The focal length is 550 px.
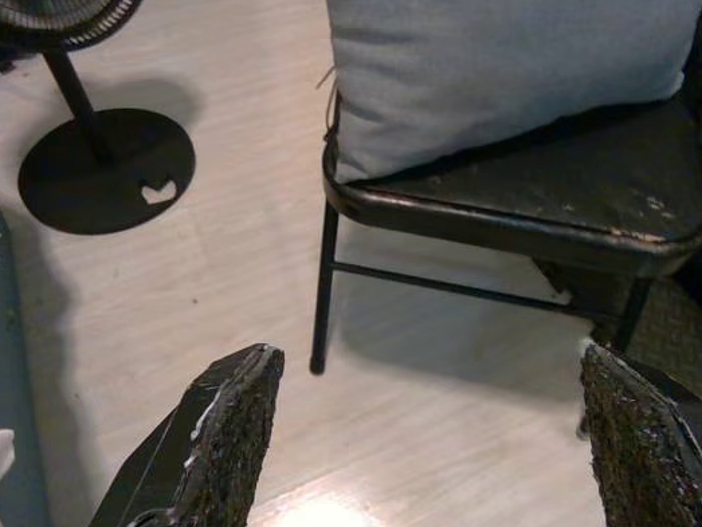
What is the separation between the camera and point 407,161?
0.501 metres

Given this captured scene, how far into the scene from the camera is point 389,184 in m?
0.517

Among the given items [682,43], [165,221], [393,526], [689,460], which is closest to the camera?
[689,460]

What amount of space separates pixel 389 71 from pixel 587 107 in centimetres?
21.9

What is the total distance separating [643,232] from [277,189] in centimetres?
67.6

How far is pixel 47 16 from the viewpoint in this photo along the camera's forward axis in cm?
71.0

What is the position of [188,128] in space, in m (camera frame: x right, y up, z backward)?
(-0.325, 0.271, -1.092)

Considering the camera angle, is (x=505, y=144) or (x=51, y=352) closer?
(x=505, y=144)

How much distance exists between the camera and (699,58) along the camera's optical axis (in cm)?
58.4

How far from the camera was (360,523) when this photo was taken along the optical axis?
0.713 m

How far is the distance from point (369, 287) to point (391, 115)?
0.477m

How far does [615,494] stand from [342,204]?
1.493 feet

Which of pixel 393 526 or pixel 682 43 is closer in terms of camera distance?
pixel 682 43

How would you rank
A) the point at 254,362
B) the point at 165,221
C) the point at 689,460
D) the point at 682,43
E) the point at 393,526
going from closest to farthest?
the point at 689,460
the point at 254,362
the point at 682,43
the point at 393,526
the point at 165,221

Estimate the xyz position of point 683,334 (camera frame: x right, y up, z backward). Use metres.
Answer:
(0.539, -0.115, -0.870)

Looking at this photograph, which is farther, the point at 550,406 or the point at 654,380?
the point at 550,406

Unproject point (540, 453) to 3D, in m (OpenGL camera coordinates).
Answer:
(0.274, -0.277, -0.779)

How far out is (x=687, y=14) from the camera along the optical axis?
0.493 m

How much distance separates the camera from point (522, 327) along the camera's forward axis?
893 millimetres

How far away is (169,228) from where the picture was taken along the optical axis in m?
0.965

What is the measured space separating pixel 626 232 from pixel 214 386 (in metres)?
0.484

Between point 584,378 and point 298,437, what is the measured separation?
719 millimetres

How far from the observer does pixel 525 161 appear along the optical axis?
1.735 ft
